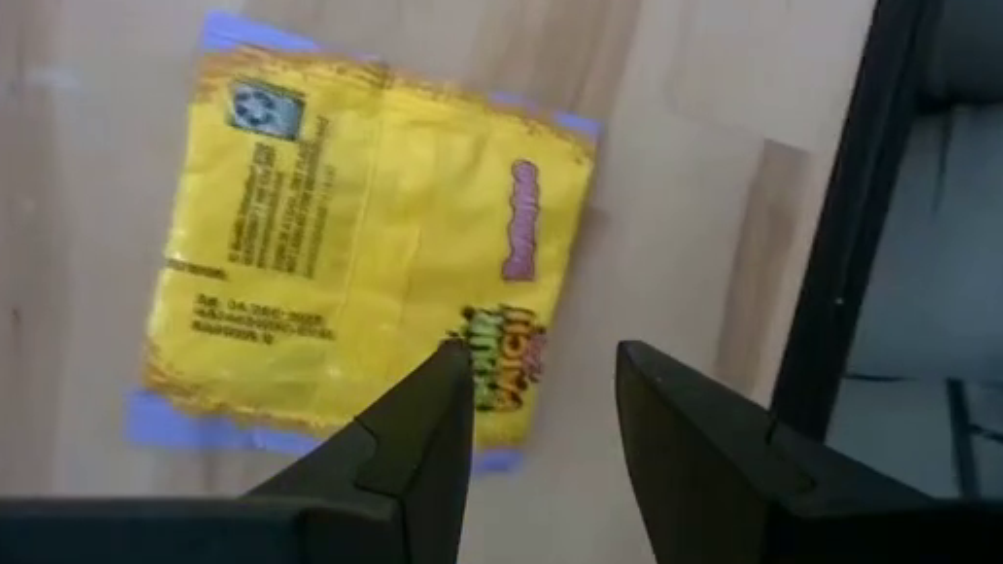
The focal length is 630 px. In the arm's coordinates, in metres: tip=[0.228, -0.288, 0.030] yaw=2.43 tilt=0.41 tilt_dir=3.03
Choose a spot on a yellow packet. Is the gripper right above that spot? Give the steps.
Yellow packet: pixel (356, 261)
Spot straight below the gripper: (498, 334)
Gap right in the picture ≈ -0.029 m
Gap up in the picture ≈ 0.016 m
Picture right, in the arm's axes = (cos(yaw), sin(yaw)) = (cos(2.43), sin(2.43)) = (-0.757, 0.653)
Picture up, in the arm's axes = (-sin(yaw), cos(yaw)) = (-0.653, -0.757)
Move = gap right × picture right + gap up × picture up = -0.029 × (-0.757, 0.653) + 0.016 × (-0.653, -0.757) = (0.012, -0.031) m
Goal = tip + move = (0.228, -0.288) + (0.012, -0.031) = (0.240, -0.319) m
Length of the move = √(0.012² + (-0.031)²) = 0.033 m
Lined up (within 0.02 m)? 0.033 ≥ 0.02, so no
